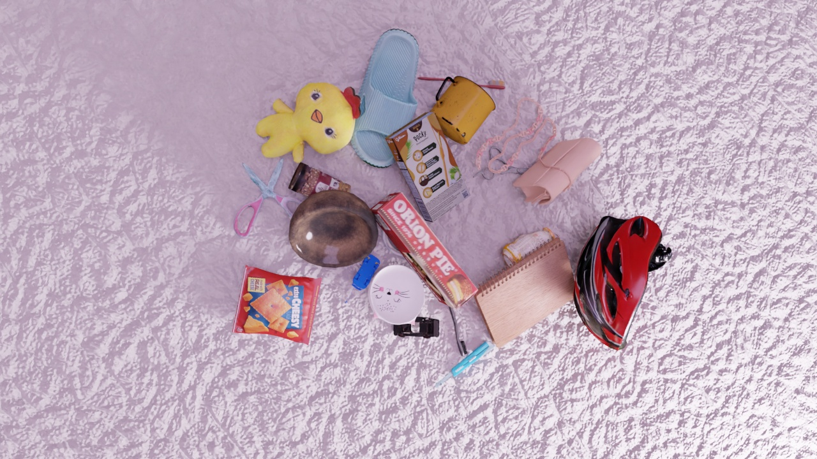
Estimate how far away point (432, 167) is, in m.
1.12
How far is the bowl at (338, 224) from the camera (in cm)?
108.2
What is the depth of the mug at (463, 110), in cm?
113.5
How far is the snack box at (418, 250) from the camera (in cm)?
110.8
